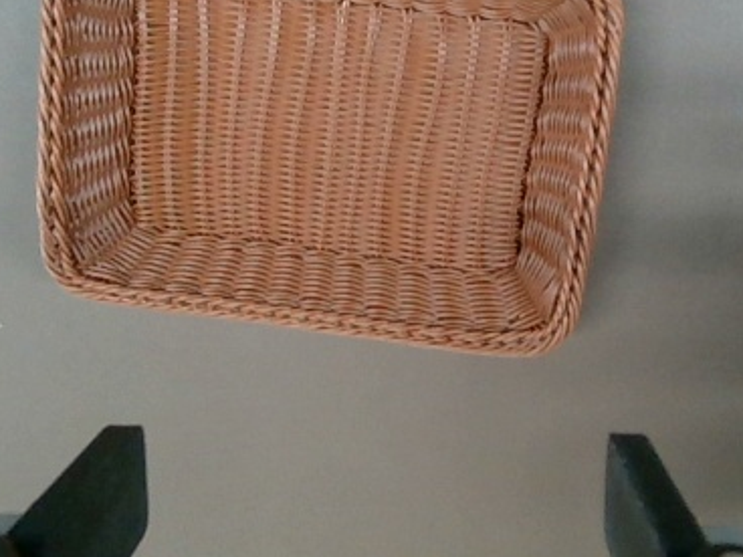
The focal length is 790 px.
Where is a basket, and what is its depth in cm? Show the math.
Location: (320, 130)
Edges: (41, 93), (602, 167)
Size in pixels = sqrt((602 - 41)^2 + (167 - 93)^2) = 566 px
Actual size: about 34.5 cm
Depth = focal length * actual size / size in pixels = 790 * 34.5 / 566 = 48.2 cm
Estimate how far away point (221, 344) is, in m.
0.570
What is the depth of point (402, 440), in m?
0.581
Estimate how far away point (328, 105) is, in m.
0.531
